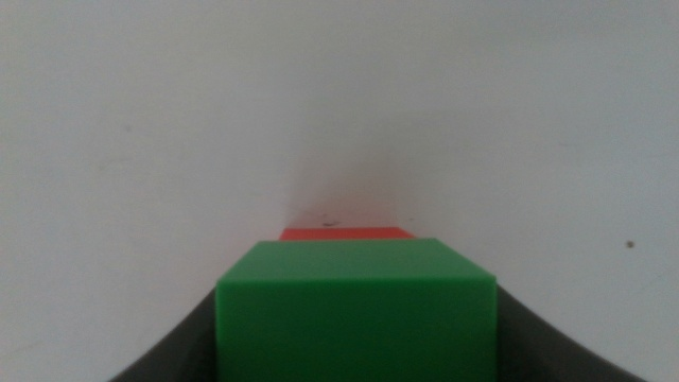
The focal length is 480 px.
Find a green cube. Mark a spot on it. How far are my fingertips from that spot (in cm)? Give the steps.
Where the fingertips would meet: at (359, 308), depth ≈ 11.9 cm
Green cube: at (343, 311), depth ≈ 8.9 cm
Ahead = object depth − fingertip depth = 8.9 − 11.9 = -3.0 cm
Right of the fingertips ≈ -0.4 cm
Down from the fingertips ≈ -0.7 cm
Straight-line distance = √(ahead² + right² + down²) = √((-3.0)² + (-0.4)² + (-0.7)²) = 3.1 cm
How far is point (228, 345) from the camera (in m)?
0.089
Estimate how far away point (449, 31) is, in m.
0.199
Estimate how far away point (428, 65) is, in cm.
19.9
